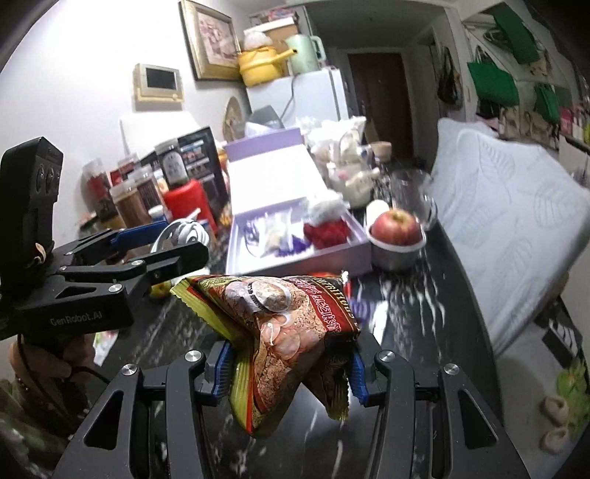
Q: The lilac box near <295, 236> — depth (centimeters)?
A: 46.4 centimeters.
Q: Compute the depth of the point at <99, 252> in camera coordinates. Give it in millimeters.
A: 141 millimeters.
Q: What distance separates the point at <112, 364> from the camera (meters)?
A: 0.263 meters.
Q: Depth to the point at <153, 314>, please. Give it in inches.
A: 14.0 inches.
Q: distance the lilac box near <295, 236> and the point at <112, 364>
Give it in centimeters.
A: 43.7 centimeters.
